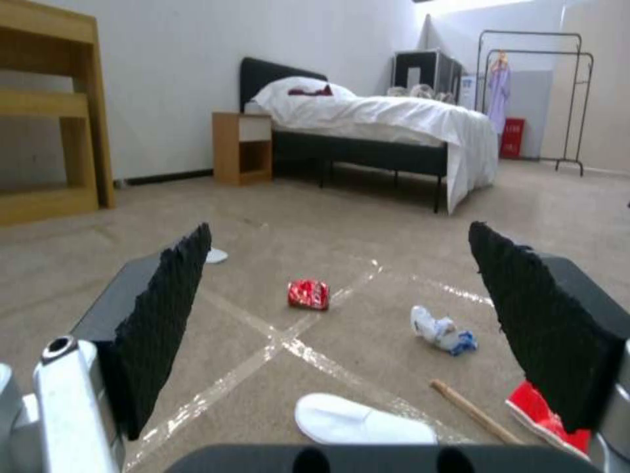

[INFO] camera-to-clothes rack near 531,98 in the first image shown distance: 5.51 m.
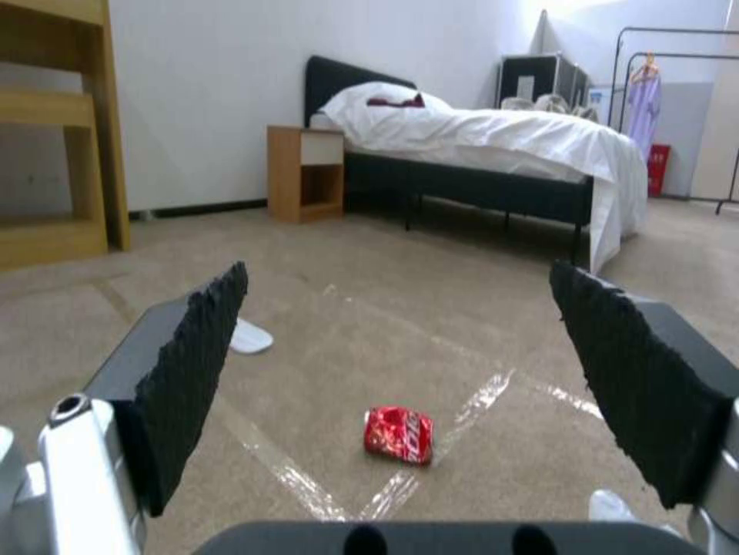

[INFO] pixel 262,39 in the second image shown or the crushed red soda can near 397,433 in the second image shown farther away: Pixel 262,39 in the second image shown.
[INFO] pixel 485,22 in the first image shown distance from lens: 5.59 m.
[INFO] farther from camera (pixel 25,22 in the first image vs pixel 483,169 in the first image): Pixel 483,169 in the first image.
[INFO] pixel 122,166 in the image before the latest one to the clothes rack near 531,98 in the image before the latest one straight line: 6.23 m.
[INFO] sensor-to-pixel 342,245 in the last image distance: 1.96 m.
